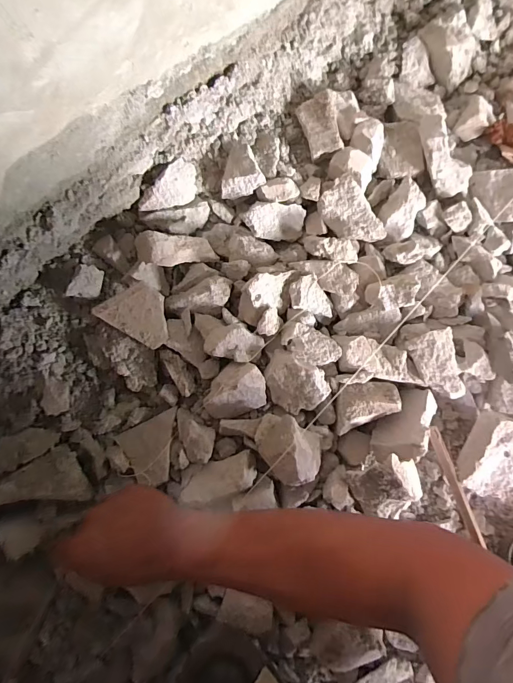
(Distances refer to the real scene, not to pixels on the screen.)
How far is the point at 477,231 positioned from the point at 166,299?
0.43 metres

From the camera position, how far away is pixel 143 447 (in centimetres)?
48.5

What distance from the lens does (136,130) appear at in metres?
0.39

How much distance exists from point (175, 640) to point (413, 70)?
0.82m

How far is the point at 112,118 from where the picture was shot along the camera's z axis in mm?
331

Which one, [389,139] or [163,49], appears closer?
[163,49]

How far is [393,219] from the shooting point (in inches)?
19.20

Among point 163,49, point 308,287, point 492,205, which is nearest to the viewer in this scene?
point 163,49

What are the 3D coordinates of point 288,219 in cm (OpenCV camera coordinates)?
(4.4, -16.2, 48.5)

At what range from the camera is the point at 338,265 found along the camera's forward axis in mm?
470

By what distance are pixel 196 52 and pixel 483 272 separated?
444mm

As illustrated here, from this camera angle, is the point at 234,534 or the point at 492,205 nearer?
the point at 234,534

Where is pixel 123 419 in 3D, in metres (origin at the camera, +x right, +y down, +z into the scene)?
(-0.159, 0.092, 0.494)

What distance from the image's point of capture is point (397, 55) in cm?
51.0

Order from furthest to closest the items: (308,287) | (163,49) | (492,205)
(492,205)
(308,287)
(163,49)

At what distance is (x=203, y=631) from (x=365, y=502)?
0.850 feet

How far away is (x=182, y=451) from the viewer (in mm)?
478

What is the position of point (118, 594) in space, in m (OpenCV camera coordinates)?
(-0.158, 0.296, 0.497)

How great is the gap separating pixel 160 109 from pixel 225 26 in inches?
4.06

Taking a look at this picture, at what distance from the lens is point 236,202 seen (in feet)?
1.61

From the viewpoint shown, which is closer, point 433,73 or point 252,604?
point 252,604

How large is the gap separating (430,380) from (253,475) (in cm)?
24.6

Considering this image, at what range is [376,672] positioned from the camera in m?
0.49
